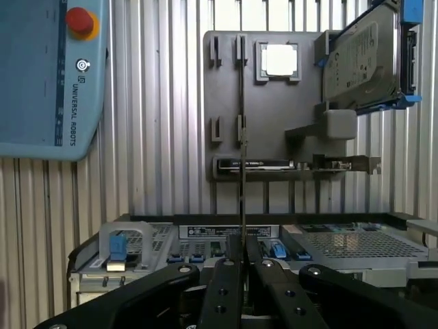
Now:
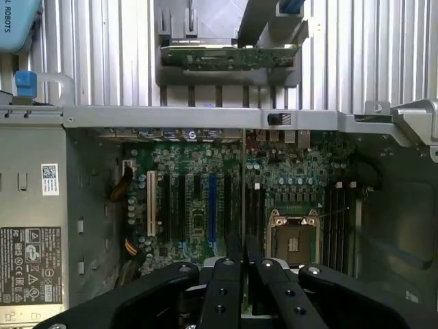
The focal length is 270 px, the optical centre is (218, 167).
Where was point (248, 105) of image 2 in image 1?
[293, 199]
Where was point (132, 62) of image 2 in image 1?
[183, 160]
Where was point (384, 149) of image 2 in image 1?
hidden
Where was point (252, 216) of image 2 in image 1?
hidden
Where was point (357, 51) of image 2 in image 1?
[399, 143]
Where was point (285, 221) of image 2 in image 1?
hidden
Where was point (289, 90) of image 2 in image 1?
[333, 183]
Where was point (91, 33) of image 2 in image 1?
[144, 134]
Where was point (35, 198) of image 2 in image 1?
out of view
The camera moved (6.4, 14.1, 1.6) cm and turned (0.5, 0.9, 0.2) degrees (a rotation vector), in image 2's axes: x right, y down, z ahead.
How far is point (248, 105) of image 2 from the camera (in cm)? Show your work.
Same point in image 1: (293, 199)
Lens distortion: small
Corrected for the turn = (293, 199) rotated by (-0.5, -0.9, -0.2) degrees = (289, 201)
Disparity in y = 201 - 105 = 96 px
Pixels from centre = 201 - 167 = 34 px
Depth = (focal length · move down - pixels from centre · move ahead) / disparity = (270 · 14.1 - 34 · 1.6) / 96 = (3807 - 54.4) / 96 = 3752.6 / 96 = 39.1 cm
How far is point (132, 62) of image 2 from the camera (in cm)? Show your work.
Same point in image 1: (183, 160)
Lens distortion: small
Corrected for the turn = (183, 160) rotated by (-0.5, -0.9, -0.2) degrees = (179, 162)
Disparity in y = 162 - 62 = 100 px
Pixels from centre = 162 - 167 = -5 px
Depth = (focal length · move down - pixels from centre · move ahead) / disparity = (270 · 14.1 - (-5) · 1.6) / 100 = (3807 - (-8)) / 100 = 3815 / 100 = 38.1 cm
